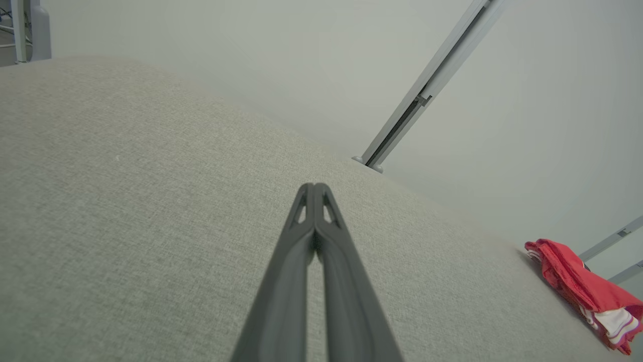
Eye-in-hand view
The estimated depth of point (388, 152) from the camera is 83.4 cm.
Measured from the camera, point (200, 83) is 73.6 cm away.
Taking depth into account, point (200, 83) and point (226, 41) are 15.3 cm apart.
Point (266, 176) sits 28.9 cm from the camera.
Between point (94, 218) and point (415, 232), the object deeper in the scene is point (415, 232).
The actual distance between point (388, 152) and point (94, 218) is close to 79.0 cm.
The depth of point (226, 41) is 66.6 cm.
